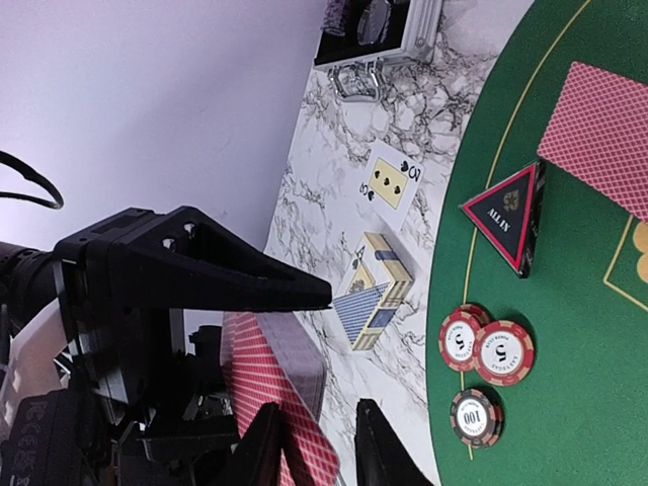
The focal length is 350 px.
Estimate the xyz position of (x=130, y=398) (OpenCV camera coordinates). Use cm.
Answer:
(-7.5, 6.3, 11.7)

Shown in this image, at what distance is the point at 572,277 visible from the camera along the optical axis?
0.150 meters

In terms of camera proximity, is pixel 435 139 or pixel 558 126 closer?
pixel 558 126

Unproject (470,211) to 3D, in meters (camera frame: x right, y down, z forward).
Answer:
(0.100, -0.019, 0.211)

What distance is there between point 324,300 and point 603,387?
0.150m

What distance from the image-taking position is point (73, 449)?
2.50 inches

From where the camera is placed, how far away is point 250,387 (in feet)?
0.388

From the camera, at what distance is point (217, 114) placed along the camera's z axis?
546mm

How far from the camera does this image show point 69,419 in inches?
2.80

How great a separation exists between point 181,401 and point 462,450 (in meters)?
0.188

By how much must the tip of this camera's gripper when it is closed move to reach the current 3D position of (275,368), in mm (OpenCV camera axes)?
(-12, -16, 1)

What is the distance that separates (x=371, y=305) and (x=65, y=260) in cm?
24.0

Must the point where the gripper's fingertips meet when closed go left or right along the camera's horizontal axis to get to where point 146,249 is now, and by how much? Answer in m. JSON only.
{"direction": "left", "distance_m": 0.056}

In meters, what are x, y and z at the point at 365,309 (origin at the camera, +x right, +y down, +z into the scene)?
(0.043, 0.060, 0.300)

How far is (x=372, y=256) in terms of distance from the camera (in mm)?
297

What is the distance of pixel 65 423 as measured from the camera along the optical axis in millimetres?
69

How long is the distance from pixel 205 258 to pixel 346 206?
25.7cm

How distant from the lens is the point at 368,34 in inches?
13.27

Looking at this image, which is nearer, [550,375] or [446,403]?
[550,375]

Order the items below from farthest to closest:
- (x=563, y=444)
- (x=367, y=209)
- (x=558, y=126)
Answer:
(x=367, y=209) > (x=558, y=126) > (x=563, y=444)

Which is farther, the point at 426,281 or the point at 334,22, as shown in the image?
the point at 334,22

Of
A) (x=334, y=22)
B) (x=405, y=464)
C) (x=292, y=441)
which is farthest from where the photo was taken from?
(x=334, y=22)

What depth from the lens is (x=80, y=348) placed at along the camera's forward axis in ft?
0.366

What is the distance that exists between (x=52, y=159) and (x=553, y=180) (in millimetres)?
670

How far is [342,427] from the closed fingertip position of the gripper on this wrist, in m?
0.299

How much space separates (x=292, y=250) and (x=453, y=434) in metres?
0.365

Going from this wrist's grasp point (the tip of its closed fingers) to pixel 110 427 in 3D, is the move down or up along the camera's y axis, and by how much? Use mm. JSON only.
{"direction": "down", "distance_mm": 34}
